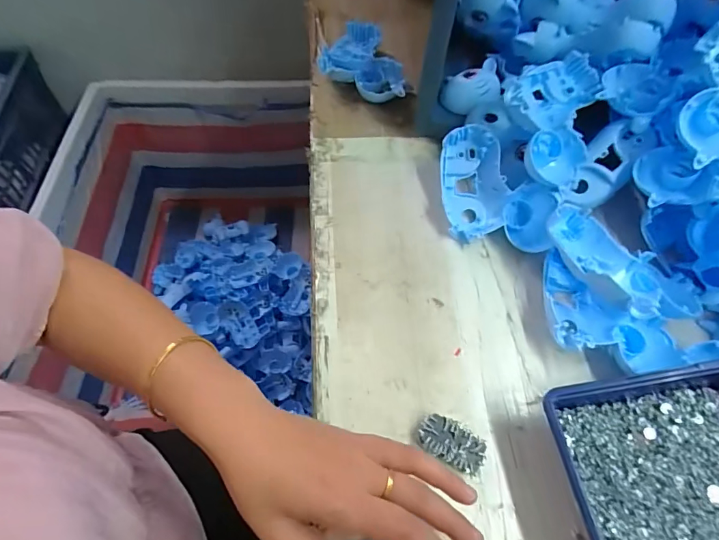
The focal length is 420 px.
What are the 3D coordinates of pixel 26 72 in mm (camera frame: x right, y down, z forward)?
(-909, -538, 1161)

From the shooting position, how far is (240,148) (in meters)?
1.16

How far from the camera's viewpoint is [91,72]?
3.643 ft

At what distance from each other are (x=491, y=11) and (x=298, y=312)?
2.324 feet

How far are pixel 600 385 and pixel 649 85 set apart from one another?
34.4 centimetres

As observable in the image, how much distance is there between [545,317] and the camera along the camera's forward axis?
1.359 ft

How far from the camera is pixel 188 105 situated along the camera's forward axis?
1077 millimetres

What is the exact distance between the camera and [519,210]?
18.49 inches

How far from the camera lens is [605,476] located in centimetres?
31.3

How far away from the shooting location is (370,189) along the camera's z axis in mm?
498

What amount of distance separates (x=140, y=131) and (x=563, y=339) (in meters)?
1.18

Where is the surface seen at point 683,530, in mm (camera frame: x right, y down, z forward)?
(229, 185, 293)

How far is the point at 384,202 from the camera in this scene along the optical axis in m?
0.49

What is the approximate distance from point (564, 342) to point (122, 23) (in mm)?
1066

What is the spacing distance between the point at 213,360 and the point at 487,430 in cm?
23.7

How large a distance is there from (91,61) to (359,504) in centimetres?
127.0

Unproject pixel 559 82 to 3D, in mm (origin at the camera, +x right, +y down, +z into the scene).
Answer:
(222, -208, 477)

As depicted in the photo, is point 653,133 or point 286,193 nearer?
point 653,133

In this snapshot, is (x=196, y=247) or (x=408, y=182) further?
(x=196, y=247)

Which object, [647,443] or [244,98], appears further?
[244,98]

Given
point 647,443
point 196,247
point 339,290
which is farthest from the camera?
point 196,247

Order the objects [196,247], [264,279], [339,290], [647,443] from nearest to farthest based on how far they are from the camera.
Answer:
[647,443]
[339,290]
[264,279]
[196,247]

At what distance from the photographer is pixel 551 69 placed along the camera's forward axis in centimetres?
46.4
